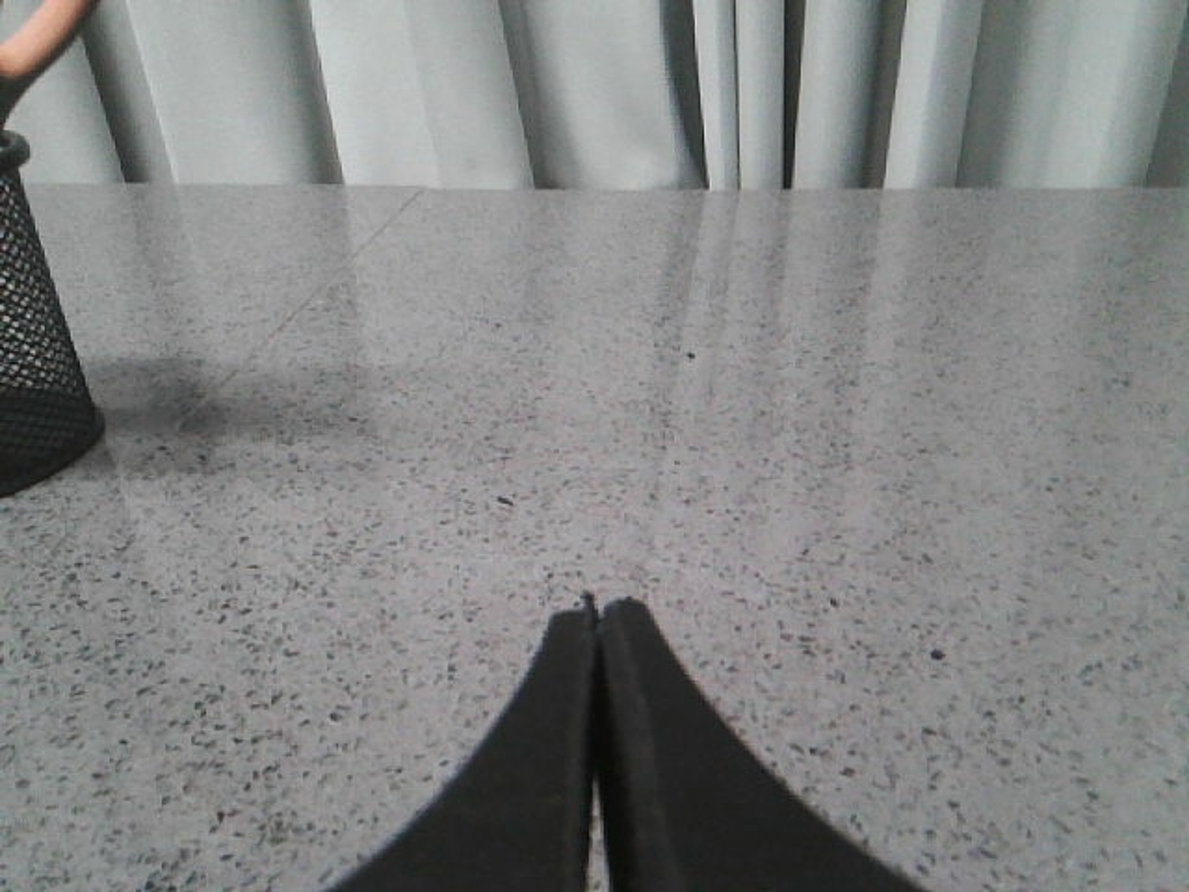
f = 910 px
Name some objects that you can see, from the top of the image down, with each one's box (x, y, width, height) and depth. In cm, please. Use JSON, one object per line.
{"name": "white curtain", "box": [9, 0, 1180, 190], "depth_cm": 58.2}
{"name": "orange handle", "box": [0, 0, 98, 125], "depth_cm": 25.1}
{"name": "black mesh cup", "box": [0, 132, 104, 364], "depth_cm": 29.2}

